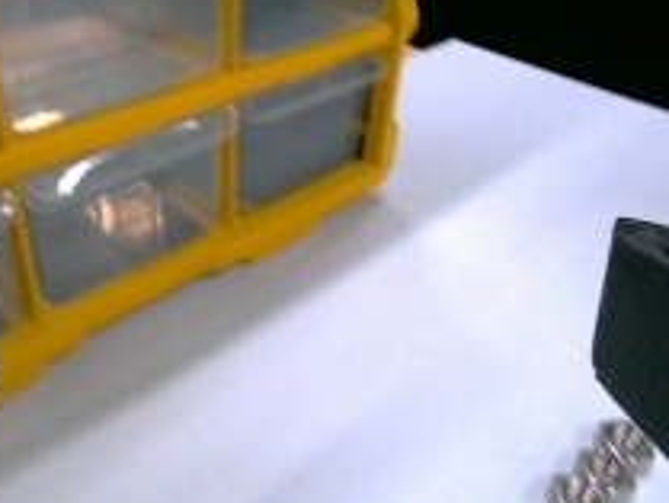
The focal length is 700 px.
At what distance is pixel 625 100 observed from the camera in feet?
2.11

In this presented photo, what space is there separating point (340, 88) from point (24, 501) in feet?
0.87

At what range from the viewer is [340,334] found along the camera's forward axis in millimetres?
373

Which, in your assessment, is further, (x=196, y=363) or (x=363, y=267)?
(x=363, y=267)

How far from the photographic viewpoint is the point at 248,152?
380 millimetres

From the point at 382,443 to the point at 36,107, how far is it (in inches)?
8.20

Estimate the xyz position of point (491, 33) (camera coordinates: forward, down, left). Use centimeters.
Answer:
(109.8, -33.6, -23.5)

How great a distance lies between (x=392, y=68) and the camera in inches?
16.75

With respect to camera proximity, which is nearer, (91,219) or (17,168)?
(17,168)

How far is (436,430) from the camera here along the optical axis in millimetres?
331

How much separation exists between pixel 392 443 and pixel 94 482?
13.1cm

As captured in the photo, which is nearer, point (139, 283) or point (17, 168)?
point (17, 168)

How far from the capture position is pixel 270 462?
30.4cm

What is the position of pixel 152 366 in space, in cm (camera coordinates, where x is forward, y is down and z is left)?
(33.8, 5.7, 9.1)

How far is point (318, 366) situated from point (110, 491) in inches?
4.63

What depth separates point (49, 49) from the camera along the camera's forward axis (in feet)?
0.84

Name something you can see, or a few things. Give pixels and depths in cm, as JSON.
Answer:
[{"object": "nuts", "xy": [600, 472], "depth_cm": 32.1}]

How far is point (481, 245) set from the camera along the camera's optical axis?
0.45 meters
